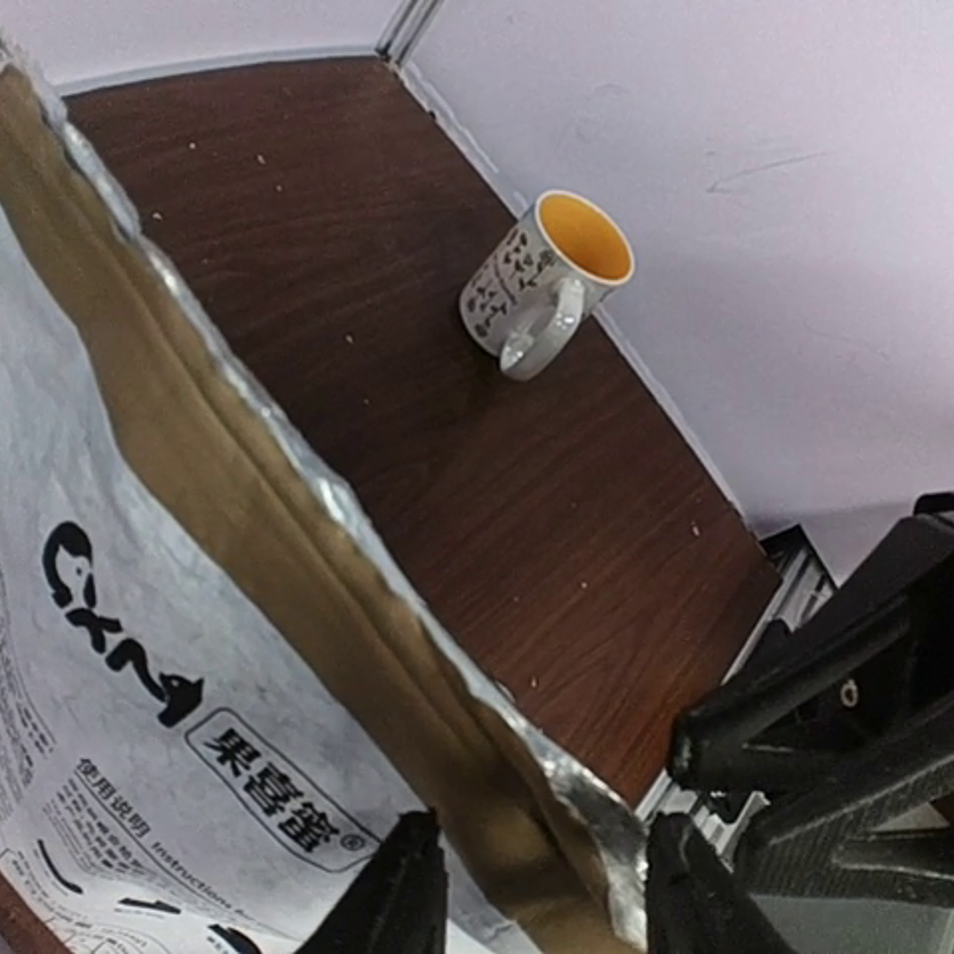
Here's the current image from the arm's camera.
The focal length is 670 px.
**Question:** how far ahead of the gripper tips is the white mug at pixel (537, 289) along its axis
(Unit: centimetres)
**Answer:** 40.7

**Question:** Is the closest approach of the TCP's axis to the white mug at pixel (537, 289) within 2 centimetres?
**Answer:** No.

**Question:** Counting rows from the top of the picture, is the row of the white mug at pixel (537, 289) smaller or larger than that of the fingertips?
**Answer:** Smaller.

